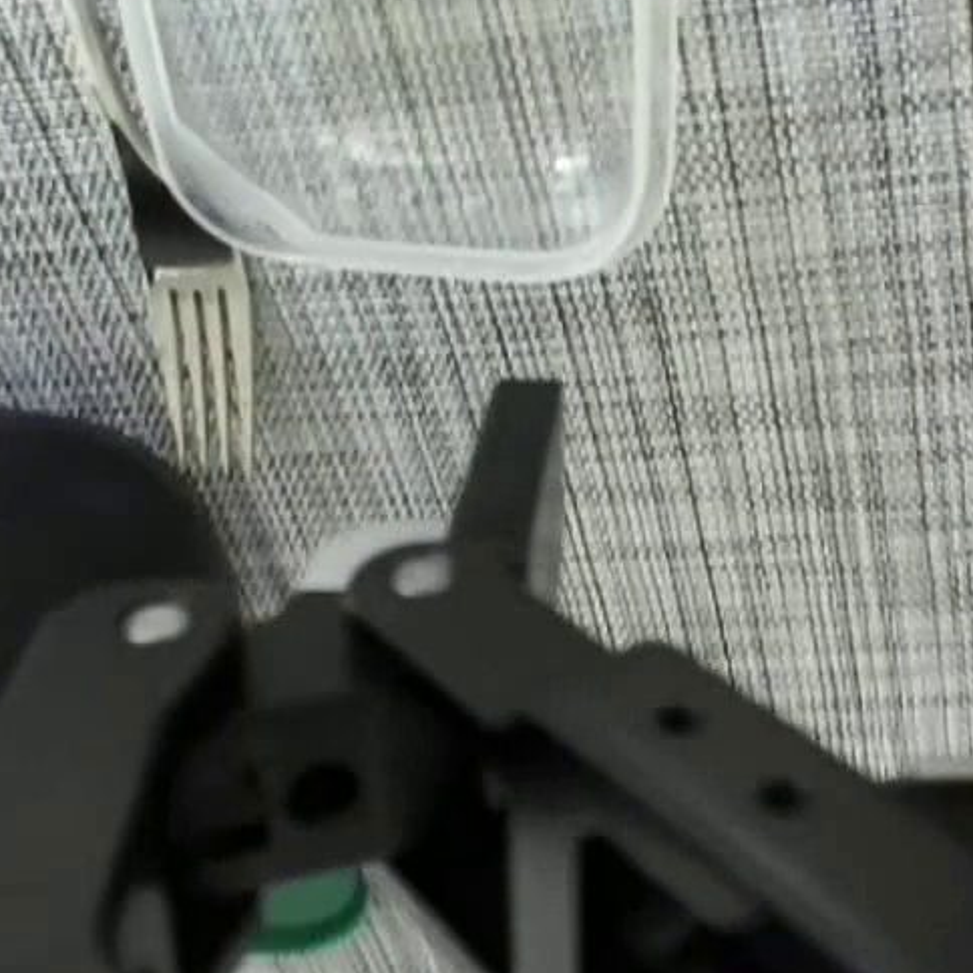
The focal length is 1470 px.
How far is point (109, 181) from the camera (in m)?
0.296
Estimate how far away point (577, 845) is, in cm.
9.4
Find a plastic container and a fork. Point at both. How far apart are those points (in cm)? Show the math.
Plastic container: pixel (397, 25), depth ≈ 26.8 cm
Fork: pixel (202, 352), depth ≈ 31.4 cm
Gap across the image ≈ 7.9 cm
Depth gap = 31.4 − 26.8 = 4.6 cm
Total distance = √(gap across the image² + depth gap²) = √(7.9² + 4.6²) = 9.1 cm
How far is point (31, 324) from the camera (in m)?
0.321
